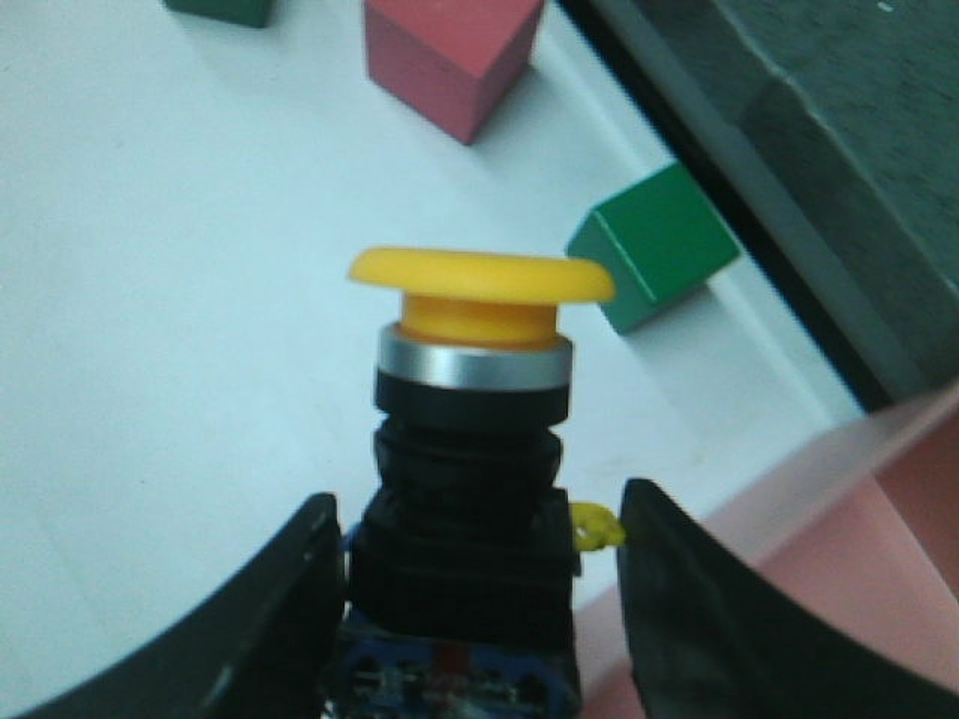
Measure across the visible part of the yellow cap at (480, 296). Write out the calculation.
Actual size ≈ 1.2 cm
Endpoints: (477, 344), (483, 253)
Apparent size = √((483 - 477)² + (344 - 253)²) = 91 px
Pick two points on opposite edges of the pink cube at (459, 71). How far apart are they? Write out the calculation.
Actual size ≈ 7.3 cm
Endpoints: (369, 71), (520, 71)
Apparent size = 520 - 369 = 151 px
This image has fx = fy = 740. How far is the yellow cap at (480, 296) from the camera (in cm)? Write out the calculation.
Depth = focal length × actual size / apparent size = 740 × 1.2 / 91 = 9.8 cm
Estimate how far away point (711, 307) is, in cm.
36.0
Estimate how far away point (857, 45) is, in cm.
29.3
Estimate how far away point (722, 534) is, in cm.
28.2
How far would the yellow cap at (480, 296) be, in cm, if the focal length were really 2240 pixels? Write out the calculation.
Depth = focal length × actual size / apparent size = 2240 × 1.2 / 91 = 29.5 cm
